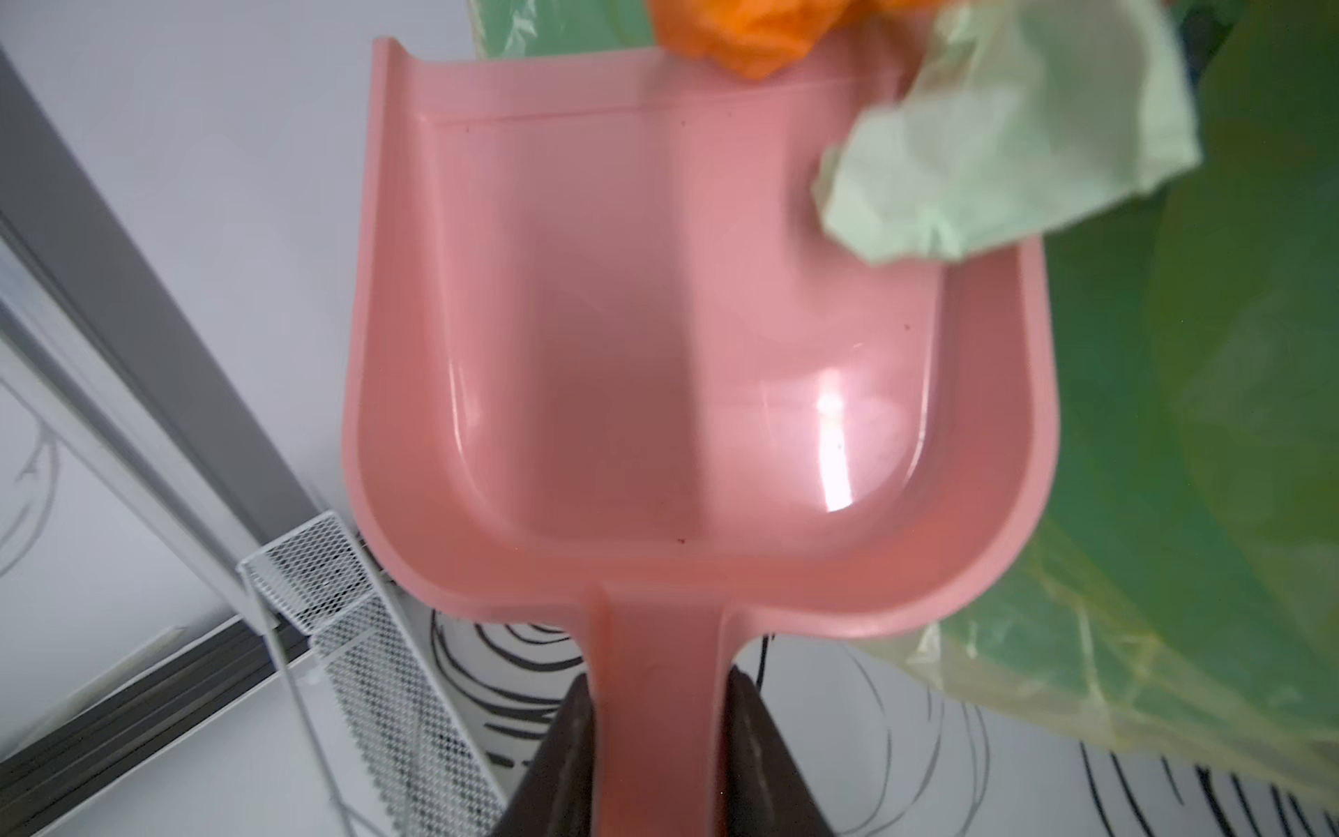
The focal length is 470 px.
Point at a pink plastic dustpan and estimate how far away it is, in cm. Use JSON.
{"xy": [688, 326], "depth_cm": 10.7}
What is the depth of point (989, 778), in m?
0.276
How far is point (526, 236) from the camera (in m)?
0.113
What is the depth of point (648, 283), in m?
0.108
